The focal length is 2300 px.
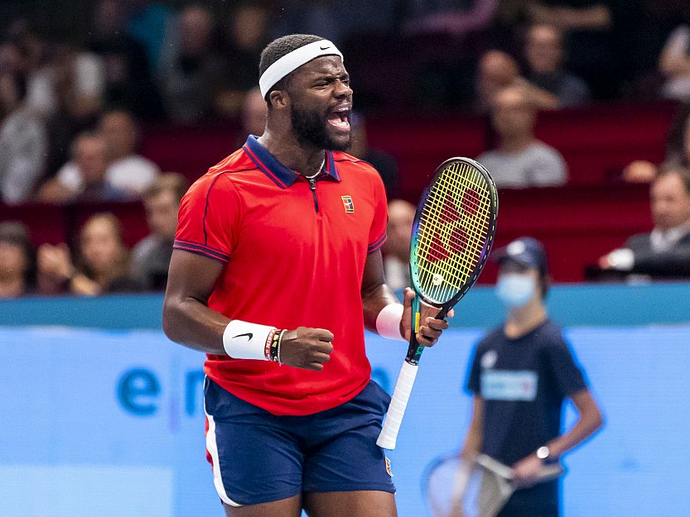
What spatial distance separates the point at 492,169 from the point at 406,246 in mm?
2189

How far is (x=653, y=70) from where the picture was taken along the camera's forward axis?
1425 cm

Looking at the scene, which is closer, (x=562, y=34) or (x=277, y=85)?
(x=277, y=85)

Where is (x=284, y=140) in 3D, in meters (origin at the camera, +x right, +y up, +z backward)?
(-0.16, 0.31, -6.08)

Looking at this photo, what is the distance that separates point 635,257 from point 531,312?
30.6 inches

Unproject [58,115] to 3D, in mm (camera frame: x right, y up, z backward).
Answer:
(-2155, 1077, -17300)

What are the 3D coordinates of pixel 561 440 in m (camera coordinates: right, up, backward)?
(0.80, -0.67, -8.51)

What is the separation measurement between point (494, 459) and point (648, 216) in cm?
286

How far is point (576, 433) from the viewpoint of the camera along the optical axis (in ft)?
27.8

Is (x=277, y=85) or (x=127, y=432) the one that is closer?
(x=277, y=85)

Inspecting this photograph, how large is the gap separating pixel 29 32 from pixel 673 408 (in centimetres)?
1243

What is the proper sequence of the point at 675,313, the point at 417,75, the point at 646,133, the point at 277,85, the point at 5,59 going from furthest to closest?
the point at 5,59 → the point at 417,75 → the point at 646,133 → the point at 675,313 → the point at 277,85

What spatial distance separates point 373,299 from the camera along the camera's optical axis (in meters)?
6.53

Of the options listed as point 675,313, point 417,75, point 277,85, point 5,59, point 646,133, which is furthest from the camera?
point 5,59

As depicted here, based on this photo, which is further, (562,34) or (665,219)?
(562,34)

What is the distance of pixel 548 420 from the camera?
8.62 meters

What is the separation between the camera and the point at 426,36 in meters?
16.4

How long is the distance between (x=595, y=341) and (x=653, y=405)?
0.35 meters

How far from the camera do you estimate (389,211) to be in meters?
10.9

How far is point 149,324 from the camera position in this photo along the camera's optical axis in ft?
33.2

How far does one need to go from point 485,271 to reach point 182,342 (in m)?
5.59

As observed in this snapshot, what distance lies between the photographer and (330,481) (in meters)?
5.90

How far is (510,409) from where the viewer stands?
8.73 m
